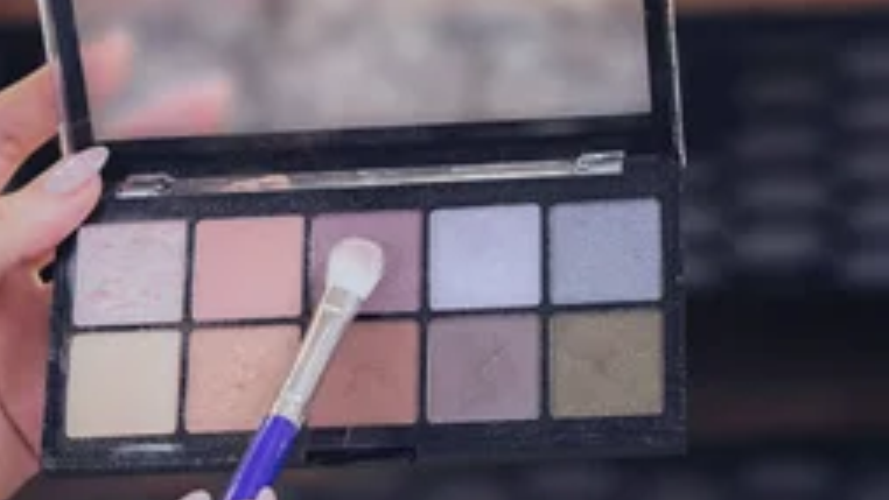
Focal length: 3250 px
sensor-to-eyeshadow palette at x=362, y=159 distance	76.1 cm.
